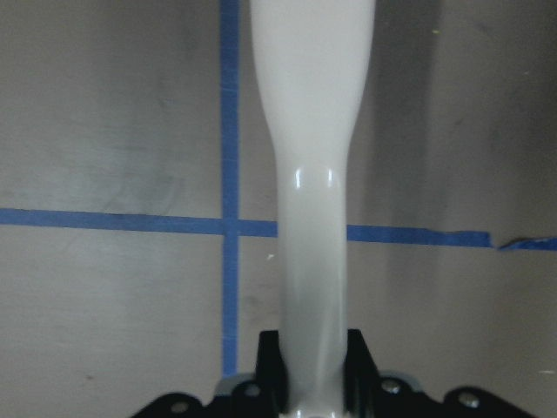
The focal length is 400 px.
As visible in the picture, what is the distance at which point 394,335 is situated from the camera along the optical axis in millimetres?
257

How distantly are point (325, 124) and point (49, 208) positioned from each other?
187 millimetres

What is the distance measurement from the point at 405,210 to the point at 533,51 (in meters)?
0.106

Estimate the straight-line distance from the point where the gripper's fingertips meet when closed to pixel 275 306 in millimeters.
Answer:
93

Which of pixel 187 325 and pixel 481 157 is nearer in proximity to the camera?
pixel 481 157

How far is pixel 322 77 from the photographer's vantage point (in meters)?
0.121

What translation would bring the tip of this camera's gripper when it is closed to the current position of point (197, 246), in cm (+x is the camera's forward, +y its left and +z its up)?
(8.1, 6.1, 3.7)

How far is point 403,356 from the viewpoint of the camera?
26.2cm

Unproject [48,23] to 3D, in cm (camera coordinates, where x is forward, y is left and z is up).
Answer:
(20.8, 12.0, 9.7)

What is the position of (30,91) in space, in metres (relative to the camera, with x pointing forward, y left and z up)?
(0.217, 0.134, 0.065)

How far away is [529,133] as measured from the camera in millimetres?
222

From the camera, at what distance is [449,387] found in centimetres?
26.8

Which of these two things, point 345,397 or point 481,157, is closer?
point 345,397

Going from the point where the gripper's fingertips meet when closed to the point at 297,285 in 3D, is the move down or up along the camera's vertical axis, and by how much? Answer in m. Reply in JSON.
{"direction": "up", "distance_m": 0.034}

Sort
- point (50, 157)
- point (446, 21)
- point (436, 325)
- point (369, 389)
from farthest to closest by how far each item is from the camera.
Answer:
point (436, 325), point (50, 157), point (446, 21), point (369, 389)

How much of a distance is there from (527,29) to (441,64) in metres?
0.046

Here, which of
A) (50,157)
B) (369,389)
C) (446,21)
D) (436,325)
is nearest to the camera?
(369,389)

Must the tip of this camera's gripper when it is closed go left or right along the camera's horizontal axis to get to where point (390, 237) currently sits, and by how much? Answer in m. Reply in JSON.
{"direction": "right", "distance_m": 0.053}

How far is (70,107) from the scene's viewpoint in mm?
219

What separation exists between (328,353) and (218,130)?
0.138 m

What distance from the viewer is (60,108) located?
219 mm

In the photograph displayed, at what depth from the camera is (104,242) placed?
0.241 metres

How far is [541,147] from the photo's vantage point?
0.735 feet

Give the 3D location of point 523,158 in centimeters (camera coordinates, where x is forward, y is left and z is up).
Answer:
(22.6, -13.7, 3.0)

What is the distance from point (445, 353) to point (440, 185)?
113mm

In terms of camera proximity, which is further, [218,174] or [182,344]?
[182,344]

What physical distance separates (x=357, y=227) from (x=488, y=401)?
5.50 inches
